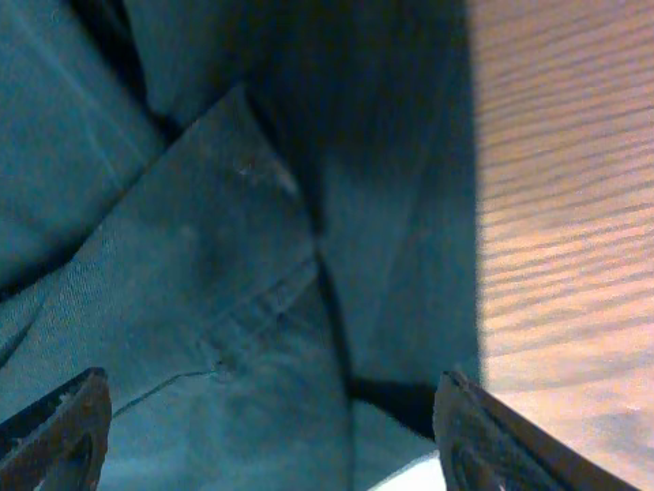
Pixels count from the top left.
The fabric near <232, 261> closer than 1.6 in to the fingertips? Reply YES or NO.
NO
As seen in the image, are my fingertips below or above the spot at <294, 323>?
below
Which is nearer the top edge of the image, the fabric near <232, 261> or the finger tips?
the fabric near <232, 261>
